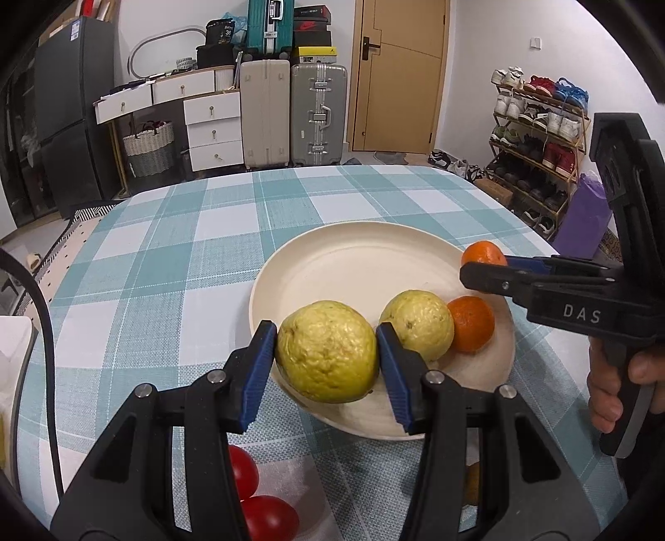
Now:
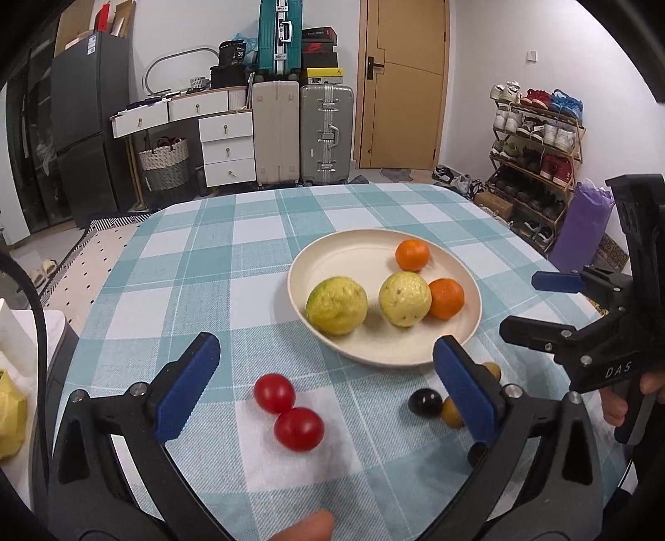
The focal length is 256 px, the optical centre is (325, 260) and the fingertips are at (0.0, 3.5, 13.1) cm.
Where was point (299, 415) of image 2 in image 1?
[265, 507]
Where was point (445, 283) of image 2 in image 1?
[470, 304]
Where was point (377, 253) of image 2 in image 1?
[376, 254]
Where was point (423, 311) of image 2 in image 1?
[443, 349]
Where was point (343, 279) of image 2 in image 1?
[333, 307]
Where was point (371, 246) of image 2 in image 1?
[367, 245]
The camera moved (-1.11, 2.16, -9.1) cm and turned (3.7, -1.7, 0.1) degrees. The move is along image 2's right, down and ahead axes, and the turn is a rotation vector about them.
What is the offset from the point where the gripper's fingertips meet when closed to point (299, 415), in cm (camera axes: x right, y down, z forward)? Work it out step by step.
In image 1: (265, 507)
Lens distortion: too large to triangulate
Depth ≈ 16.2 cm
Right of the camera ≈ -1.9 cm
Down from the camera ≈ 11.3 cm
Offset = (right, down, depth) - fingertips = (-1.9, 11.3, 16.2) - (0.0, 3.5, 13.1) = (-1.9, 7.8, 3.1) cm
Is that point where the fingertips would close? no
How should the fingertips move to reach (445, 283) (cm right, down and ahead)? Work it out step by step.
In image 1: (470, 304)
Lens distortion: too large to triangulate
Depth ≈ 26.5 cm
Right of the camera ≈ 13.4 cm
Down from the camera ≈ 2.5 cm
Offset = (right, down, depth) - fingertips = (13.4, 2.5, 26.5) - (0.0, 3.5, 13.1) = (13.4, -1.0, 13.4) cm
Is that point where the fingertips would close? no
